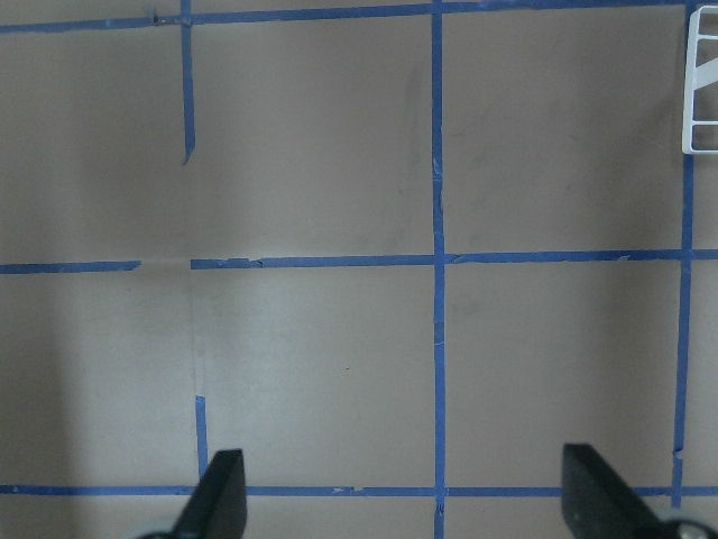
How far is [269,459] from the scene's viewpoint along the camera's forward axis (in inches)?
21.35

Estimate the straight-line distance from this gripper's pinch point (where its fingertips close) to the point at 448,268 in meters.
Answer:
0.367

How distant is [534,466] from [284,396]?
26.4 centimetres

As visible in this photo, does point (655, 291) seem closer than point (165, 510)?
Yes

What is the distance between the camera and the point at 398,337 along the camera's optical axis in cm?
52.4

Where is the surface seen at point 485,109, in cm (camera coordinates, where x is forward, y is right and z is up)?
(49.9, 11.8, 15.3)

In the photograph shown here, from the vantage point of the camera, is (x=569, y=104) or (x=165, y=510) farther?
(x=165, y=510)

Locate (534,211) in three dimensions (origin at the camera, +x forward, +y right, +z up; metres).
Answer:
(0.506, 0.168, 0.056)

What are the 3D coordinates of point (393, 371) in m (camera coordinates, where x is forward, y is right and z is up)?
(0.527, 0.032, -0.103)

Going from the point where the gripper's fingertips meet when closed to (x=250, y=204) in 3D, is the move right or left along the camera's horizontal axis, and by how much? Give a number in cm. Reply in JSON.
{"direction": "left", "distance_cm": 12.2}

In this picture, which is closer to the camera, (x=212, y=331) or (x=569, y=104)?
(x=569, y=104)

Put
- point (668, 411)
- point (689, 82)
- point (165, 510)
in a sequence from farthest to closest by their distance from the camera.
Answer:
1. point (165, 510)
2. point (668, 411)
3. point (689, 82)

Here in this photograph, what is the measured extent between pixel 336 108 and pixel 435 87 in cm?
9.8

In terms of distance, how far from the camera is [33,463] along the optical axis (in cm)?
55.6

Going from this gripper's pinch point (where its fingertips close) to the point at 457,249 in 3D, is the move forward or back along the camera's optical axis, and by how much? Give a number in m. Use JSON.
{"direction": "forward", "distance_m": 0.353}

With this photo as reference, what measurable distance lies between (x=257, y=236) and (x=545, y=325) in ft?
0.982

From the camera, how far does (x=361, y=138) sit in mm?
508

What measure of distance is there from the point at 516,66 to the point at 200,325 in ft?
1.314

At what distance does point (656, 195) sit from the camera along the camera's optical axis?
49.9 centimetres

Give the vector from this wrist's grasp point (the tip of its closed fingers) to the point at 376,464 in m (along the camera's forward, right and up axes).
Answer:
(0.377, 0.004, -0.143)

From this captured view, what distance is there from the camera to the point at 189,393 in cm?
54.0

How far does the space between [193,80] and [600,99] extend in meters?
0.392

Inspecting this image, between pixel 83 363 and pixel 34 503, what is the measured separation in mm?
169

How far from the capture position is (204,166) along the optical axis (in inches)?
20.40

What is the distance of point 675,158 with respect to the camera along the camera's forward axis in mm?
495

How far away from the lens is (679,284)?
0.506m

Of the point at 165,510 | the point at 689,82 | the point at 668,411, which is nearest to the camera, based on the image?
the point at 689,82
